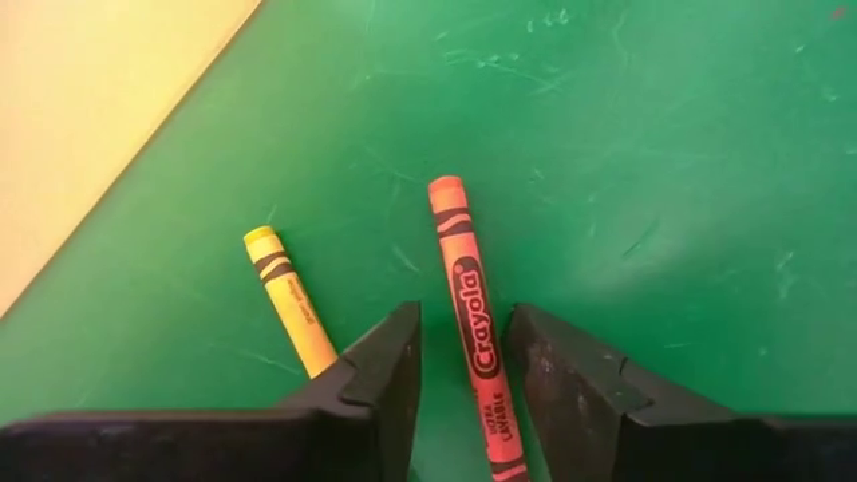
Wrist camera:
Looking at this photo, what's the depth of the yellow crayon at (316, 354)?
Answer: approximately 10.9 cm
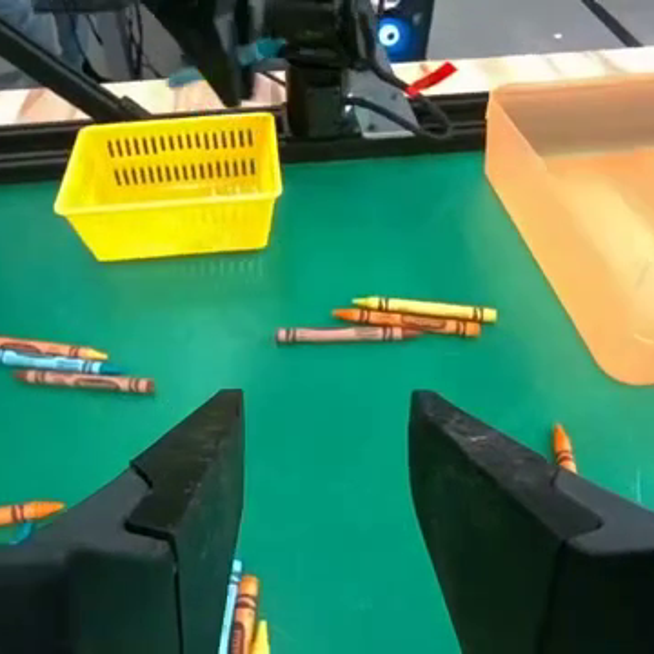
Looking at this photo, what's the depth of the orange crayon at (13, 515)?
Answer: approximately 30.4 cm
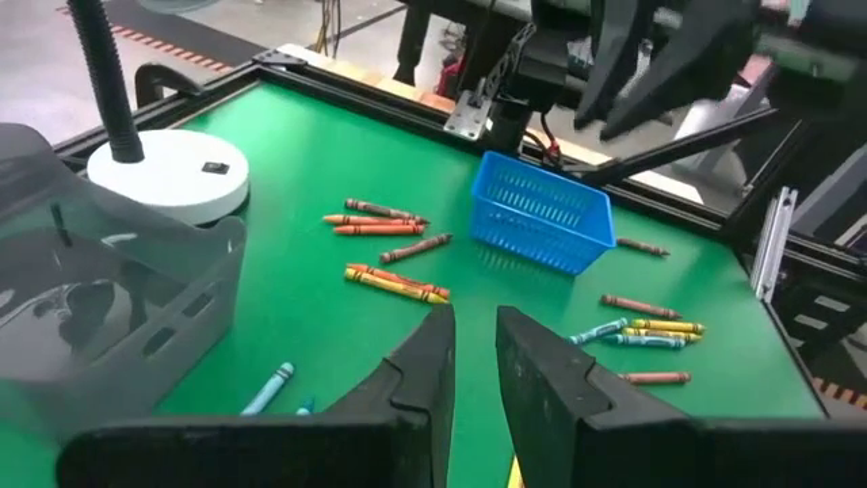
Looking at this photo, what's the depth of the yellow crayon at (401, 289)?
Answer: approximately 38.0 cm
